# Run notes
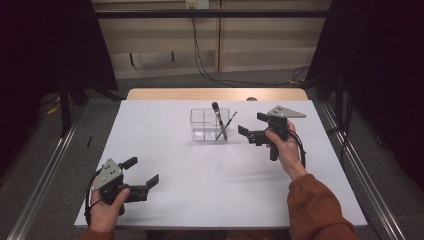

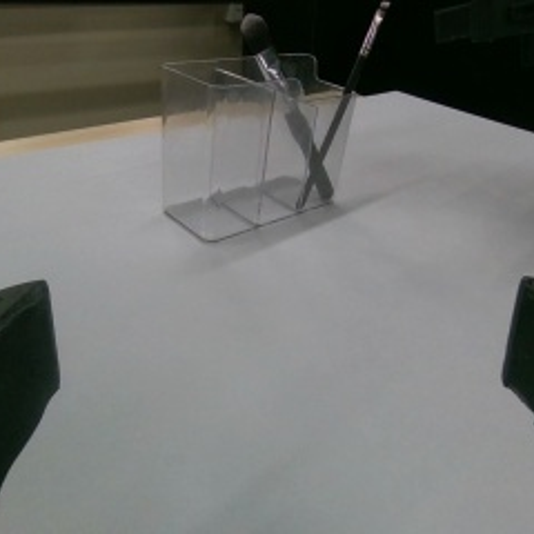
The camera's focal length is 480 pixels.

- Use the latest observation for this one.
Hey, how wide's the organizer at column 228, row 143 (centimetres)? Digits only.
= 13.0
